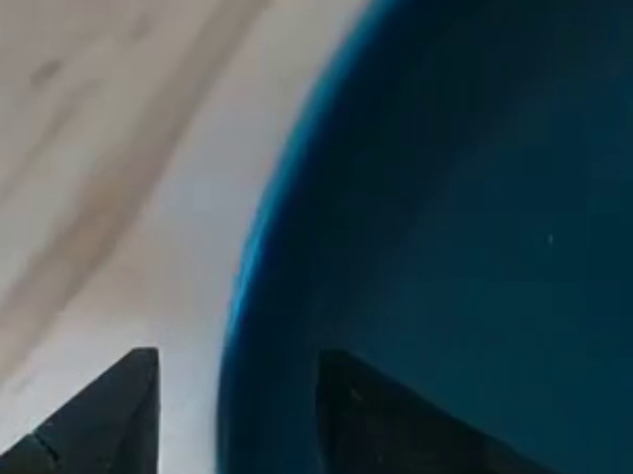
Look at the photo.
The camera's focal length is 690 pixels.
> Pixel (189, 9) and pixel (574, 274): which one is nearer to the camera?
Pixel (189, 9).
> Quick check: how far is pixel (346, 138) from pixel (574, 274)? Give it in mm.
Approx. 59 mm.
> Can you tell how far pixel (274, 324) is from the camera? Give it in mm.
Approx. 122 mm.
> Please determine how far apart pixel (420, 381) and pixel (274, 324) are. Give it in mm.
Approx. 36 mm.
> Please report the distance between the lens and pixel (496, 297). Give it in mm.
Approx. 143 mm.
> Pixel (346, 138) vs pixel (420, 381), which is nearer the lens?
Pixel (346, 138).
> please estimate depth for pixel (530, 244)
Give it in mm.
Approx. 142 mm.
